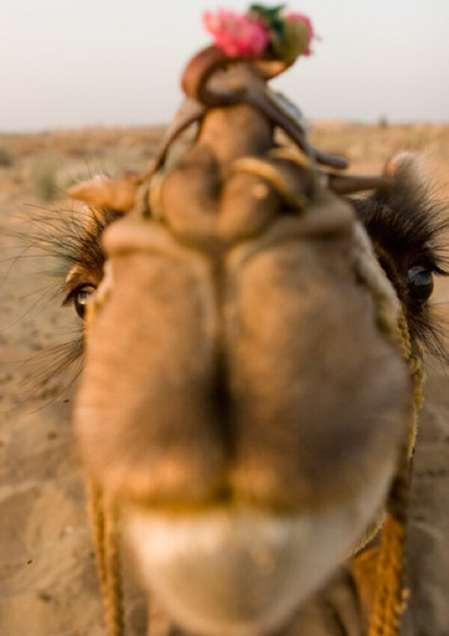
[request] How far is the pink flower at 237,33 from where the picture was taken?
[reply] 1.194 m.
[request] Depth estimate for point 343,395, please.
[reply] 1.044 m.
[request] I'd like the distance from the camera to point 108,360.
[reply] 1.084 m.
